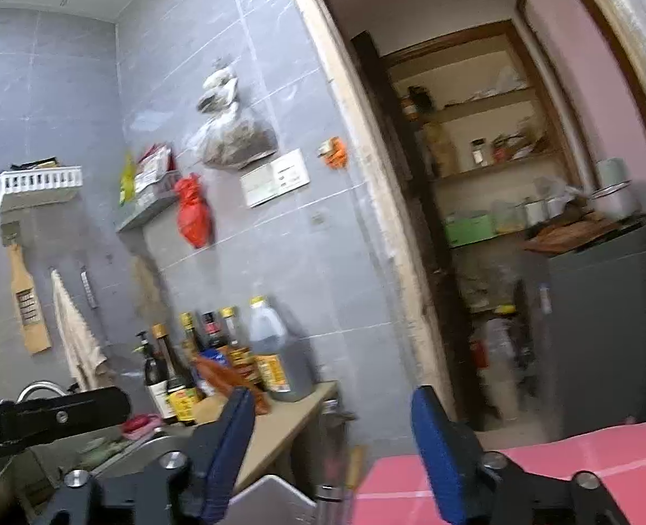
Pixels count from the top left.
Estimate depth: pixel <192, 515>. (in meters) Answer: Depth: 0.058 meters.
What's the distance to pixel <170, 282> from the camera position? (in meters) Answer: The camera is 0.998 meters from pixel <170, 282>.
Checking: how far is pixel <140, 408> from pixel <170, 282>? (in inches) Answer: They're about 15.6 inches apart.
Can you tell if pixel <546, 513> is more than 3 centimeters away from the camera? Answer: yes
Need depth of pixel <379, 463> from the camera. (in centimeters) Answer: Close to 43.1 centimeters.
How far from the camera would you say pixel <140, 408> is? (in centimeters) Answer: It's 81.6 centimeters away.
